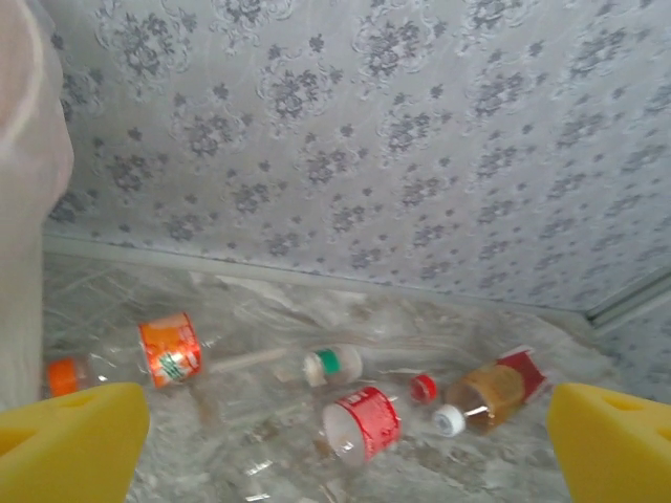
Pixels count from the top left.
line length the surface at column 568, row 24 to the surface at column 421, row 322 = 38.0 cm
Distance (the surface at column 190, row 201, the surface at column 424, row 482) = 38.4 cm
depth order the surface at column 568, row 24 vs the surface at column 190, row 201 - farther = the surface at column 190, row 201
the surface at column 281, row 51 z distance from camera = 31.7 cm
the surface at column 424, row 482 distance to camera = 43.3 cm
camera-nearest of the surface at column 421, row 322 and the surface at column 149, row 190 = the surface at column 149, row 190
